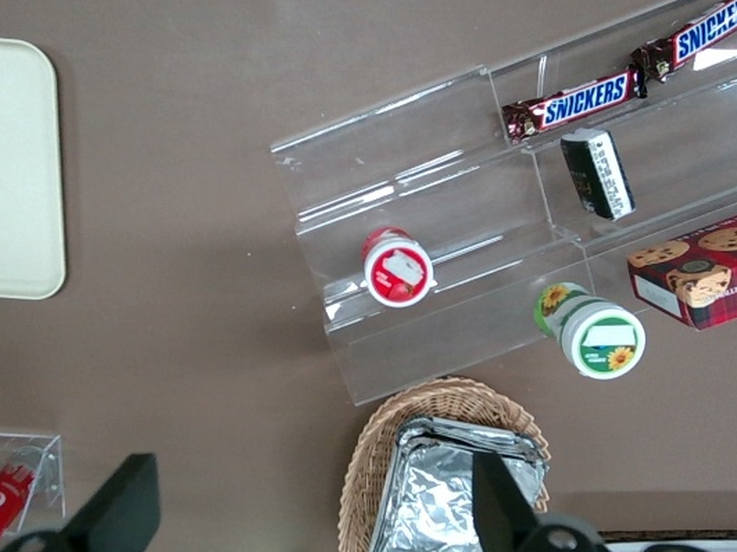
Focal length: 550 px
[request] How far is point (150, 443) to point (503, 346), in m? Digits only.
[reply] 0.421
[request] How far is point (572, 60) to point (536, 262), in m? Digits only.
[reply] 0.204
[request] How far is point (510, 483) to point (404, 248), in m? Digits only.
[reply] 0.286
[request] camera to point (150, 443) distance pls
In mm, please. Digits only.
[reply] 640
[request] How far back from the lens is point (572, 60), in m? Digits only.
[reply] 0.552
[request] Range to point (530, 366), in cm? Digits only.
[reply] 63.4
